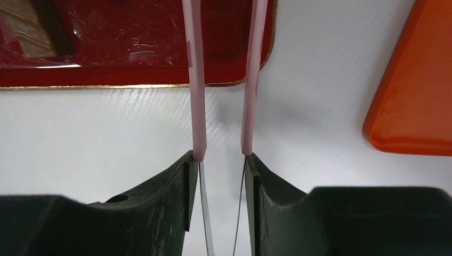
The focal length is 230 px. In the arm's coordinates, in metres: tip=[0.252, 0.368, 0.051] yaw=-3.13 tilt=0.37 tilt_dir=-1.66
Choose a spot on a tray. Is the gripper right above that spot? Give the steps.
Tray: pixel (130, 47)
Going straight down, the gripper lands at: (221, 124)
Gap right in the image ≈ -0.058 m
Gap up in the image ≈ 0.062 m
Image right, in the arm's axes = (cos(yaw), sin(yaw)) = (cos(-3.13), sin(-3.13)) = (-1.000, -0.012)
Image up, in the arm's axes = (-sin(yaw), cos(yaw)) = (0.012, -1.000)
Move = gap right × image right + gap up × image up = -0.058 × (-1.000, -0.012) + 0.062 × (0.012, -1.000) = (0.059, -0.061) m
Goal = tip + move = (0.252, 0.368) + (0.059, -0.061) = (0.311, 0.307) m
Distance to move = √(0.059² + (-0.061)²) = 0.085 m
Lined up (within 0.02 m)? 0.085 ≥ 0.02, so no
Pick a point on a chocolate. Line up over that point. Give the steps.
Chocolate: pixel (30, 14)
Going straight down, the gripper lands at: (221, 124)
Gap right in the image ≈ -0.104 m
Gap up in the image ≈ 0.082 m
Image right, in the arm's axes = (cos(yaw), sin(yaw)) = (cos(-3.13), sin(-3.13)) = (-1.000, -0.012)
Image up, in the arm's axes = (-sin(yaw), cos(yaw)) = (0.012, -1.000)
Move = gap right × image right + gap up × image up = -0.104 × (-1.000, -0.012) + 0.082 × (0.012, -1.000) = (0.105, -0.081) m
Goal = tip + move = (0.252, 0.368) + (0.105, -0.081) = (0.357, 0.287) m
Distance to move = √(0.105² + (-0.081)²) = 0.133 m
Lined up to begin with (within 0.02 m)? 0.133 ≥ 0.02, so no
